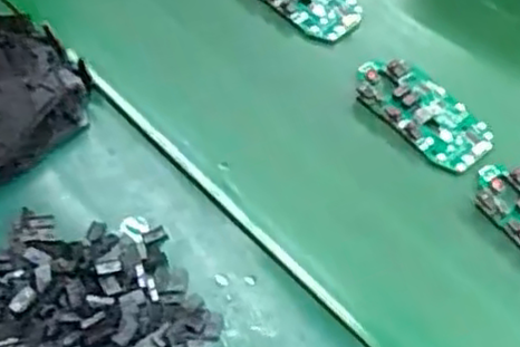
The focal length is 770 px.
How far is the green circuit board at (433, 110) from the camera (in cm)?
49.3
